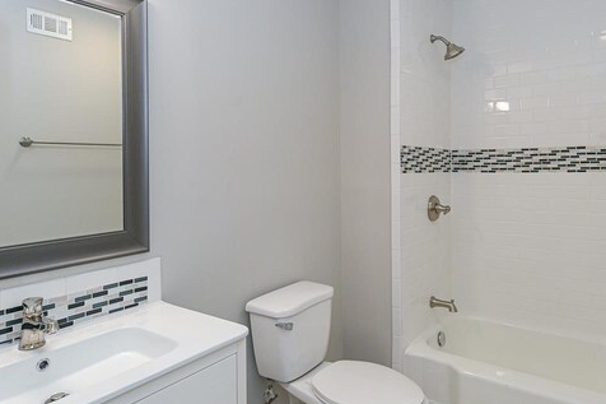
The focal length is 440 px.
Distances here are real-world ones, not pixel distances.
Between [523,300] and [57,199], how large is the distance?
8.08 ft

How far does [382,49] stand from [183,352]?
5.91ft

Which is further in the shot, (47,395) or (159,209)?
(159,209)

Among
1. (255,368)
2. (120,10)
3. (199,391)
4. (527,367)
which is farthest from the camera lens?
(527,367)

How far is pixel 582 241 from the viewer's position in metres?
2.38

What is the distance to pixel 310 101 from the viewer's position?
7.48 feet

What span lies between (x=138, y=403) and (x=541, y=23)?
2722 millimetres

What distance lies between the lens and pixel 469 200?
9.16ft

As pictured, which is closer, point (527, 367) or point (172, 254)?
point (172, 254)

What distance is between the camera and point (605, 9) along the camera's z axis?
230 cm

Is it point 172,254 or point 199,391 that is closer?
point 199,391

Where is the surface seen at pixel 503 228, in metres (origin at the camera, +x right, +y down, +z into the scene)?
(1.24, 0.17, 2.66)

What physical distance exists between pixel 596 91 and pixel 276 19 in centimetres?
173

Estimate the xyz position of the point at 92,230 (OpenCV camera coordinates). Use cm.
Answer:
(-66, 9, 145)

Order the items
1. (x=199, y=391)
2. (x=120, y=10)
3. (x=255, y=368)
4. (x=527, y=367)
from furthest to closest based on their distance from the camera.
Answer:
(x=527, y=367), (x=255, y=368), (x=120, y=10), (x=199, y=391)

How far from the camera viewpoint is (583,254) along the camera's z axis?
2379 mm

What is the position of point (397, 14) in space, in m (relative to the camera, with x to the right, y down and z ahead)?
(0.48, -0.94, 2.26)

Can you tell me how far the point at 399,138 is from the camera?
2268mm

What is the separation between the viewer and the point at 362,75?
2.40m

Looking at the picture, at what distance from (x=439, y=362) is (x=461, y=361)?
0.36ft

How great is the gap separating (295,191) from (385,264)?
62cm

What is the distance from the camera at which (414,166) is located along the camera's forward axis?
240cm

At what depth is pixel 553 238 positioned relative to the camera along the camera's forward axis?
248cm
